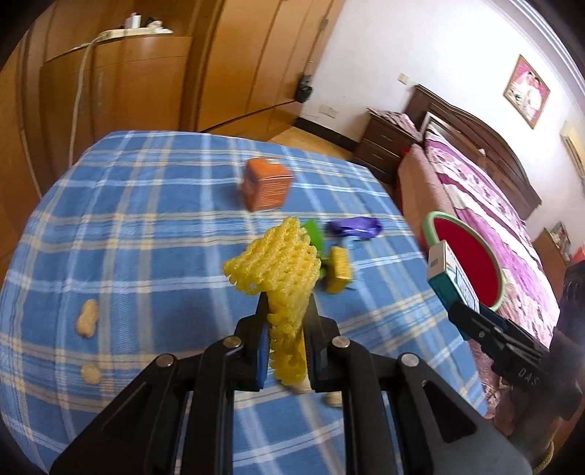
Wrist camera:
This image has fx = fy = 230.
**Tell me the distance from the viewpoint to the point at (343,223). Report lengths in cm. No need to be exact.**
27 cm

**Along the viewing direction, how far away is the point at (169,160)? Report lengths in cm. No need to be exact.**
28 cm

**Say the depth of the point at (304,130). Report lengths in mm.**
2105 mm

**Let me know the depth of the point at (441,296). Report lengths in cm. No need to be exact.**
15 cm

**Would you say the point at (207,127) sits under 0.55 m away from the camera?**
No

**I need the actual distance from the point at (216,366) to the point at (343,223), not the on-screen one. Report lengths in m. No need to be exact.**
0.24 m

